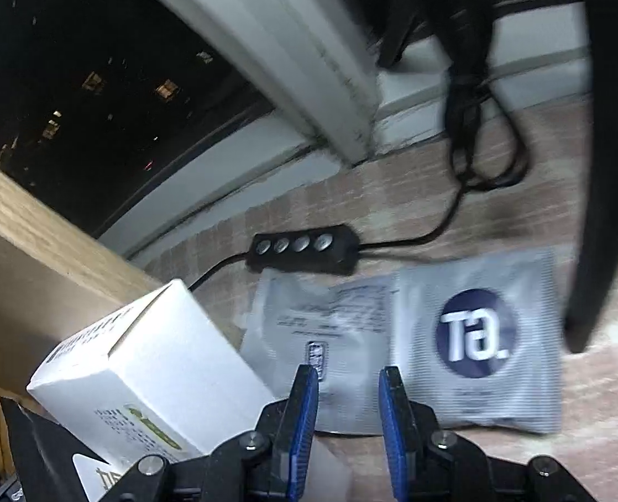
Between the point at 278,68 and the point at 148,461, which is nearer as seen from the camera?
the point at 148,461

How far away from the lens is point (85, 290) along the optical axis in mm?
101

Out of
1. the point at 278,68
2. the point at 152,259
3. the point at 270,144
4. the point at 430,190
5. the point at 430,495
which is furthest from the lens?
the point at 152,259

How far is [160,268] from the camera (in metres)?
0.262

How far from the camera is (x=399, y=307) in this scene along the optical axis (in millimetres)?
143

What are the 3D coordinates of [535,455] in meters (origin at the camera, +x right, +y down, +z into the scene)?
(0.086, 0.078, 0.092)

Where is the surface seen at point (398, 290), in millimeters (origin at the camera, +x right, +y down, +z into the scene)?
(39, 17, 146)

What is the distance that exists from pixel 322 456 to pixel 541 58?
0.754 feet

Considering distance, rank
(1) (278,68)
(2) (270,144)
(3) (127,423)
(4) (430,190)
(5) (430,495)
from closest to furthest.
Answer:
(5) (430,495) < (3) (127,423) < (1) (278,68) < (4) (430,190) < (2) (270,144)

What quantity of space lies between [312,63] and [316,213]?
8.3 centimetres

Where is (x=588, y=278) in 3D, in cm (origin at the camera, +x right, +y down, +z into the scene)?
(8.3, 0.6, 7.7)

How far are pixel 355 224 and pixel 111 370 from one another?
0.437 ft

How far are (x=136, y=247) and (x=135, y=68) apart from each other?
0.525 feet

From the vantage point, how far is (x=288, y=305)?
157 millimetres

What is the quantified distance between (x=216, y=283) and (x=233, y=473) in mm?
163

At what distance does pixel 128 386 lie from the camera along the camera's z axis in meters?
0.070

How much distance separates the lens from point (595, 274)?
0.074m

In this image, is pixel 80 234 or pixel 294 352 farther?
pixel 294 352

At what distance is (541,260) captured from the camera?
0.113 meters

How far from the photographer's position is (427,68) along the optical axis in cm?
16.3

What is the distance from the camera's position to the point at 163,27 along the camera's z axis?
157mm

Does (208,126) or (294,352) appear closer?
(294,352)

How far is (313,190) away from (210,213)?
86 mm
